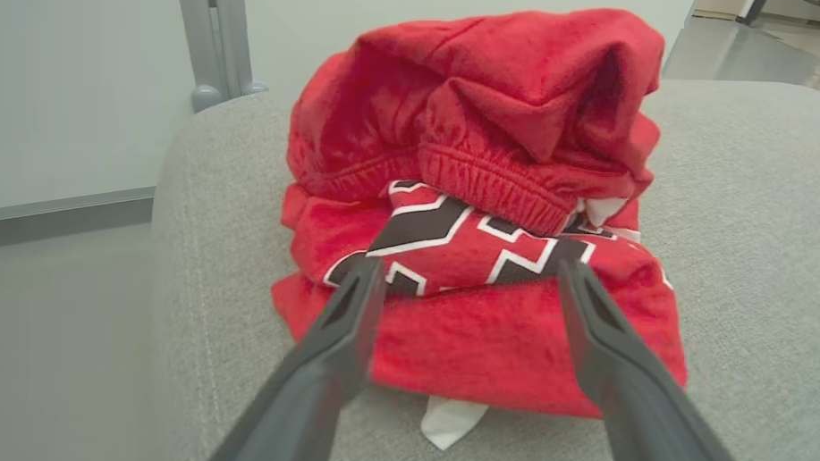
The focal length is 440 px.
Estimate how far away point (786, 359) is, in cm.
23.4
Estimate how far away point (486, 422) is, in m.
0.171
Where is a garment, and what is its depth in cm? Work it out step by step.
Location: (473, 138)
Edges: (457, 21), (483, 403)
Size in the image = √((483 − 457)² + (403 − 21)²) = 383 px
Physical size ≈ 12.9 cm
Distance from the camera = focal length × physical size / size in the image = 440 × 12.9 / 383 = 14.8 cm
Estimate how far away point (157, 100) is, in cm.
59.7
